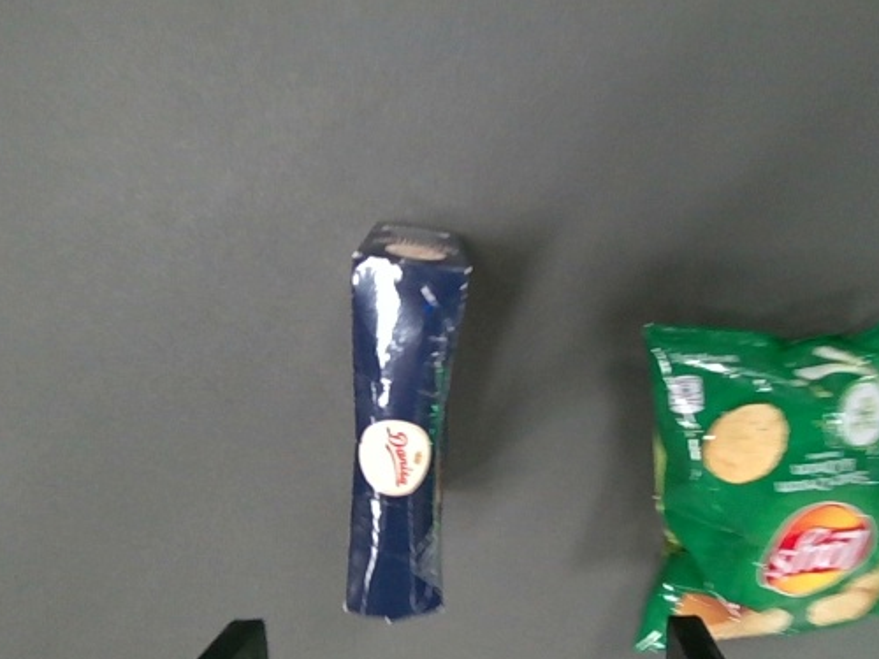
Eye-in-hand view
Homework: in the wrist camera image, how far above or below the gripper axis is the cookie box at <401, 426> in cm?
up: 2.6
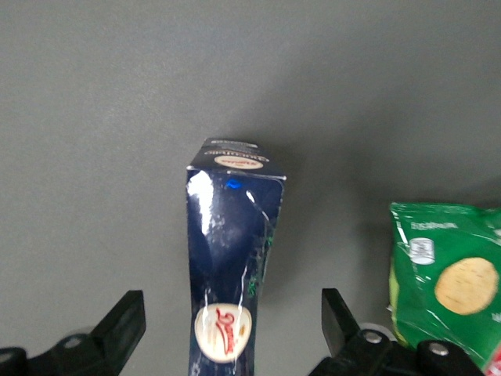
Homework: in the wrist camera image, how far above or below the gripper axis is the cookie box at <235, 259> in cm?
up: 3.3
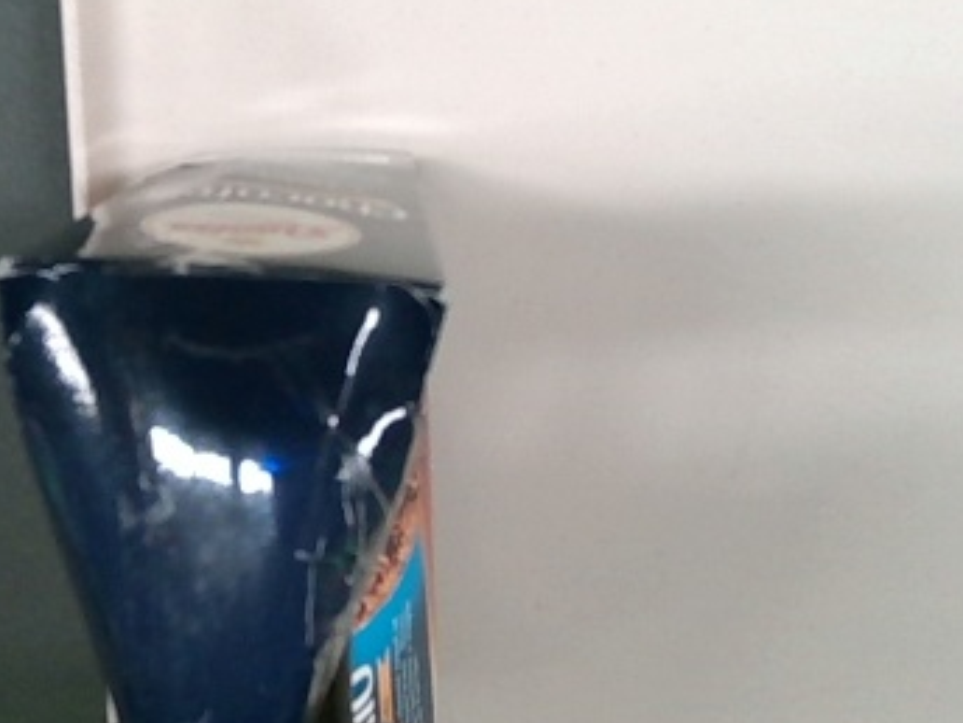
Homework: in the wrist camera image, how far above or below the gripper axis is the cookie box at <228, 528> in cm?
up: 4.4
